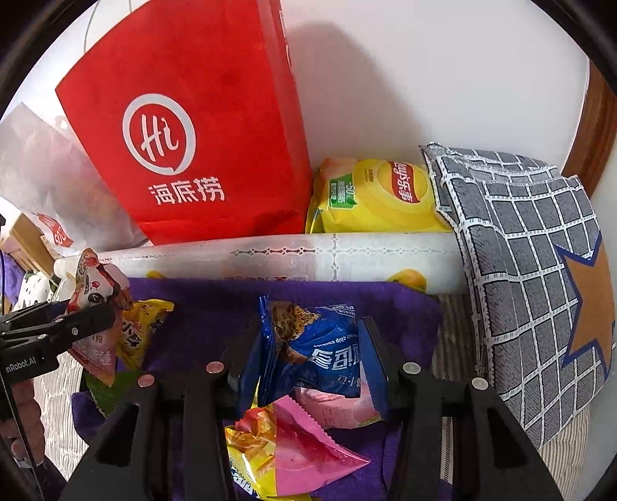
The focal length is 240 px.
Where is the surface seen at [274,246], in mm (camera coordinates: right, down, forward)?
(-32, -14, 197)

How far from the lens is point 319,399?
14.4 cm

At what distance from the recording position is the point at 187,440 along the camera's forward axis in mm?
40

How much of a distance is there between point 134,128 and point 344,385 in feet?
0.801

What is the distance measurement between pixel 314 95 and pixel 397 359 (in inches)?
10.58

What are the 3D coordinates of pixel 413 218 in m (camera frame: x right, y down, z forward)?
(0.103, -0.045, 0.225)

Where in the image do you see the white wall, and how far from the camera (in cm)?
(443, 77), 17.8 cm

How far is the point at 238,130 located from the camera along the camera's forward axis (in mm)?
145

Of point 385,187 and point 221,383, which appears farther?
point 385,187

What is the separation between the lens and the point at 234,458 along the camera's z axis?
100mm

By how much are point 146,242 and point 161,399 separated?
1.070 feet

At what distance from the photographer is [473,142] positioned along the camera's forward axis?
0.236 m

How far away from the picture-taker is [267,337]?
0.321ft

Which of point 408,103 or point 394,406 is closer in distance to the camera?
point 394,406

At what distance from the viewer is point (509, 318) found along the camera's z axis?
0.121 m

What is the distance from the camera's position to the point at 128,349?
166 mm

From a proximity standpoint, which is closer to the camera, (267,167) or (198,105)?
(198,105)

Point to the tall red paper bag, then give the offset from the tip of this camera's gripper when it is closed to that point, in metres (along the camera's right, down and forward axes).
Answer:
[185, 127], offset (-0.100, -0.140, 0.012)
